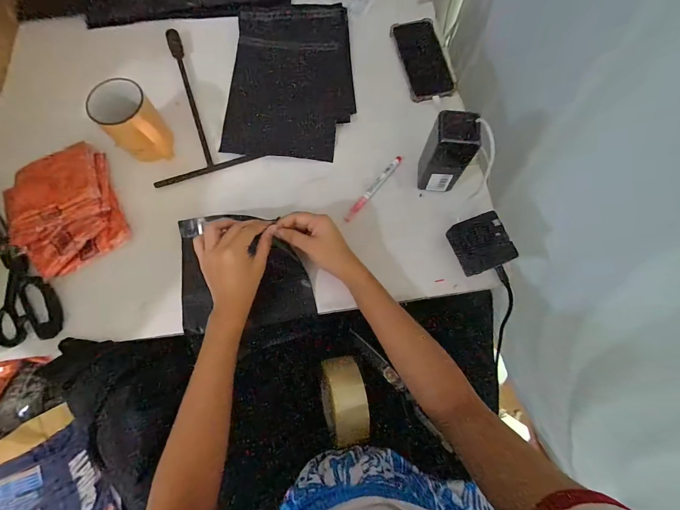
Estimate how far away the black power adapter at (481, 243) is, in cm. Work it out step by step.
Opposite edges: (468, 218), (493, 268)
Physical size across the line of sight ≈ 8.2 cm
Size in the image = √((493 - 468)² + (268 - 218)²) = 56 px
Focal length ≈ 330 px
Distance = focal length · physical size / size in the image = 330 · 8.2 / 56 = 48.3 cm
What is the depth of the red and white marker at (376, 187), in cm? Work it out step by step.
Opposite edges: (401, 156), (344, 221)
Physical size across the line of sight ≈ 13.6 cm
Size in the image = √((401 - 344)² + (221 - 156)²) = 86 px
Distance = focal length · physical size / size in the image = 330 · 13.6 / 86 = 52.2 cm
